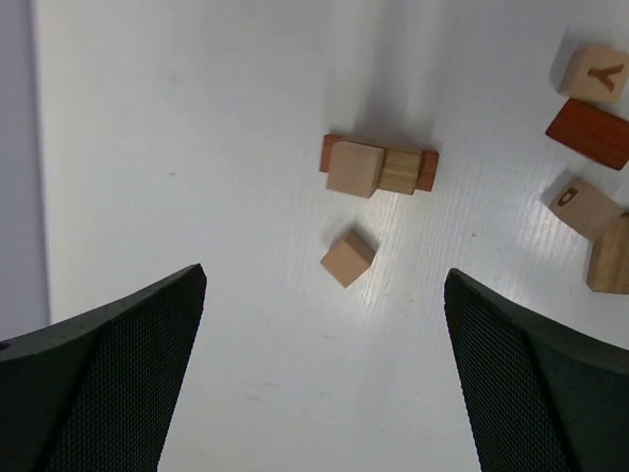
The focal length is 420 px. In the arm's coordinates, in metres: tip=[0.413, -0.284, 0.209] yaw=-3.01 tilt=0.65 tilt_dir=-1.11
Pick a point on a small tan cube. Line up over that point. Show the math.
Small tan cube: at (598, 70)
Going straight down, the gripper lands at: (386, 193)
Gap right in the image ≈ 0.129 m
Gap up in the image ≈ 0.083 m
Image right, in the arm's axes = (cos(yaw), sin(yaw)) = (cos(-3.01), sin(-3.01)) = (-0.991, -0.131)
Image up, in the arm's axes = (-sin(yaw), cos(yaw)) = (0.131, -0.991)
Move = gap right · image right + gap up · image up = 0.129 · (-0.991, -0.131) + 0.083 · (0.131, -0.991) = (-0.117, -0.099) m
Target = tip + move = (0.413, -0.284) + (-0.117, -0.099) = (0.296, -0.383) m
Distance to move = √((-0.117)² + (-0.099)²) = 0.153 m
Lined up before the move (within 0.02 m)? 0.153 ≥ 0.02, so no
